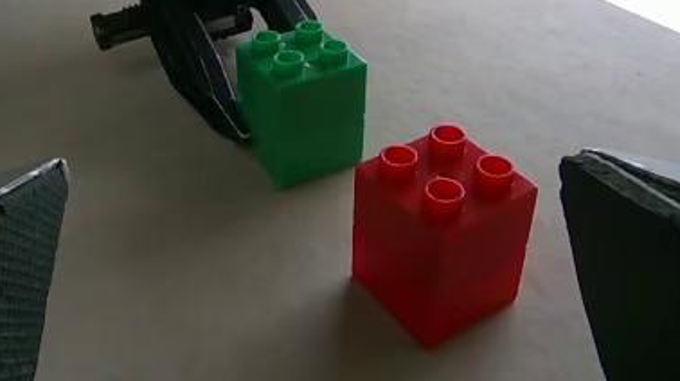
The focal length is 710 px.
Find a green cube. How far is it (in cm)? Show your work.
Location: (299, 79)
Edges: (289, 33), (328, 171)
Span in pixels = √((328 - 289)² + (171 - 33)²) = 143 px
True span ≈ 4.5 cm
Distance = focal length · true span / span in pixels = 710 · 4.5 / 143 = 22.3 cm
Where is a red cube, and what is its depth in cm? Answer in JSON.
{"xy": [443, 207], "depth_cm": 15.1}
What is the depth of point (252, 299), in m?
0.185
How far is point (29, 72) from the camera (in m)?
0.295
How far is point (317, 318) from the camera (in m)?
0.178
